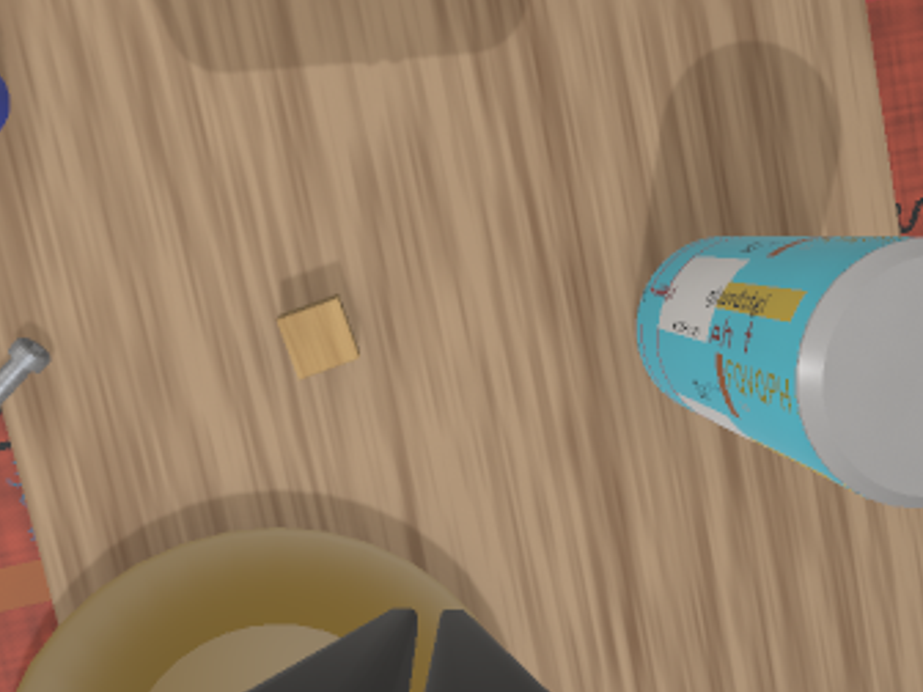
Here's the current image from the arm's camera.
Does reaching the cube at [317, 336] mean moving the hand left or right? left
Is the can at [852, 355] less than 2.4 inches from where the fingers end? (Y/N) N
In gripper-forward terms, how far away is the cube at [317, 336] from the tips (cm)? approx. 16.6 centimeters
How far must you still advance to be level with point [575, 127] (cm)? approx. 21.2 centimeters
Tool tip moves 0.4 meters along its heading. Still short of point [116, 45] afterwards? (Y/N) N
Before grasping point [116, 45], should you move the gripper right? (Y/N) N
